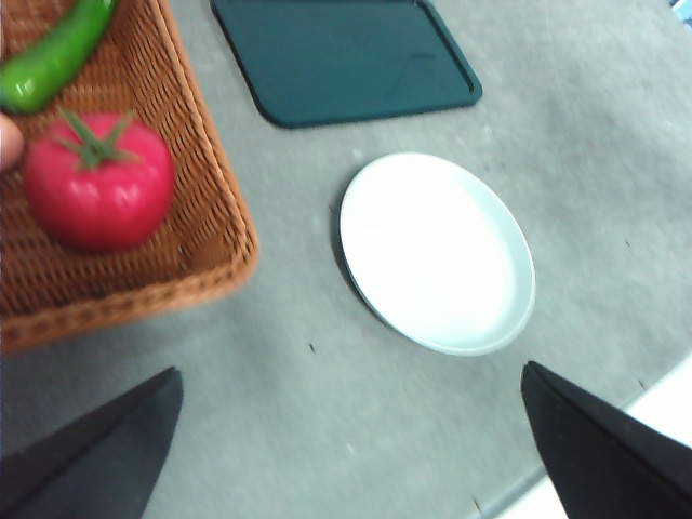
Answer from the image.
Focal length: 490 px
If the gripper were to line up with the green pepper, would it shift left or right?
Left.

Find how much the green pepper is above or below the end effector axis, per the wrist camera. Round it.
Up by 8 centimeters.

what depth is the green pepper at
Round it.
33 centimeters.

